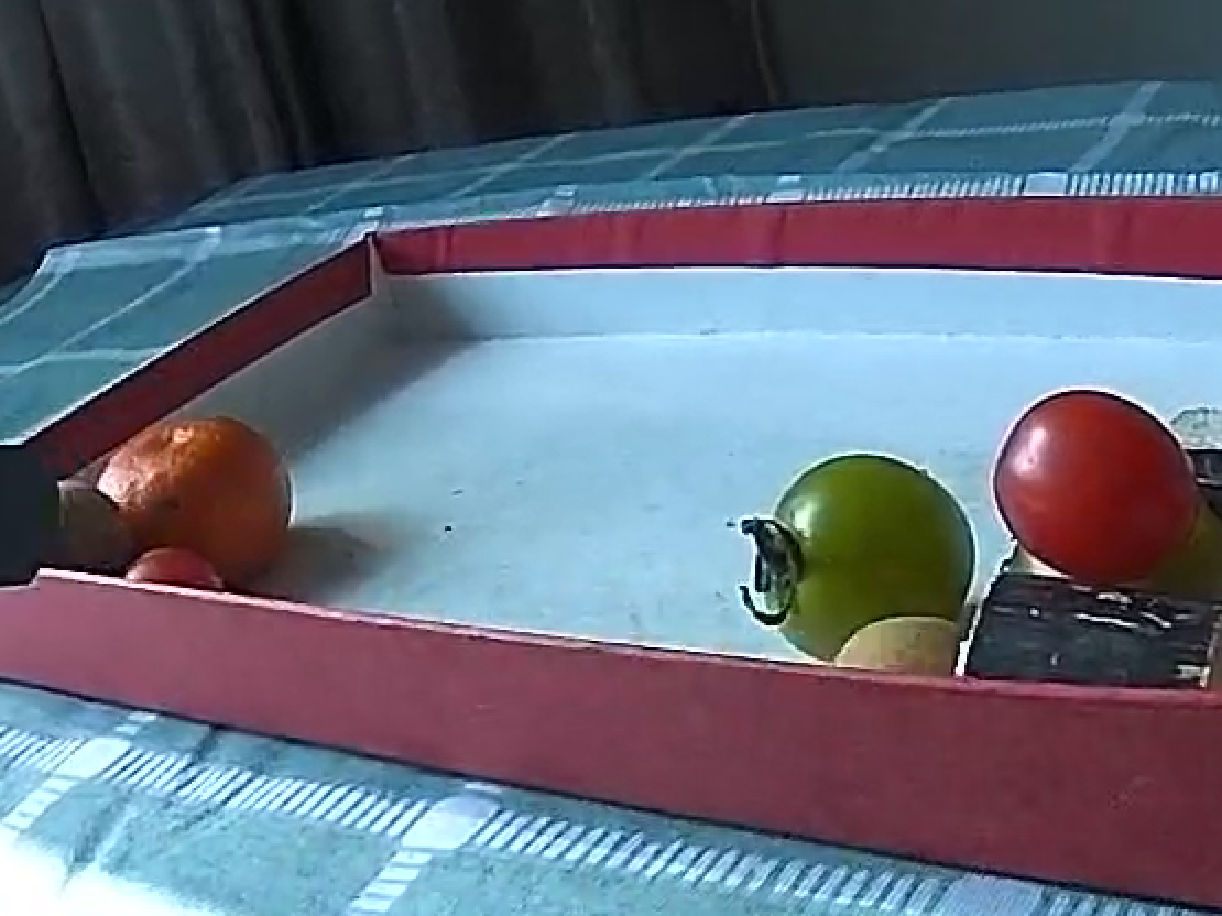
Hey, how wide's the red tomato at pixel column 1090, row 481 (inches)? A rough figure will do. 1 inch
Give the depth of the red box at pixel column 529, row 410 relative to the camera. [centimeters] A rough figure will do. 40 centimeters
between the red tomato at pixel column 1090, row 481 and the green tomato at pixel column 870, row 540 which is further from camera the green tomato
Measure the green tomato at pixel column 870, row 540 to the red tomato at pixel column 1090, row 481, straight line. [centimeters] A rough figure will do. 5 centimeters
